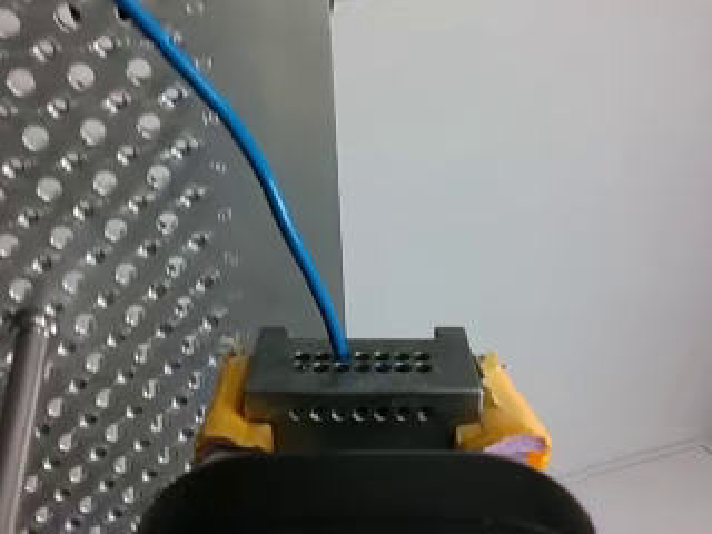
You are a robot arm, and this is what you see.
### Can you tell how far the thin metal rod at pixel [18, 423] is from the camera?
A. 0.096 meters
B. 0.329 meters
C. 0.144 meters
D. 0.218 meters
D.

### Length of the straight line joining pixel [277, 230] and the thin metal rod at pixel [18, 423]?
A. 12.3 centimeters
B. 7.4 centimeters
A.

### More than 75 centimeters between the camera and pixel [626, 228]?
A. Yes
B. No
A.

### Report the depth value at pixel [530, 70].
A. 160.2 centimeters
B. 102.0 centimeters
B.

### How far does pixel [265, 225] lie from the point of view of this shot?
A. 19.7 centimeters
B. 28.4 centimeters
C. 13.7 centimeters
B.

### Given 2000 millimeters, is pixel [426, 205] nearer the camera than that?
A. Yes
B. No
A.

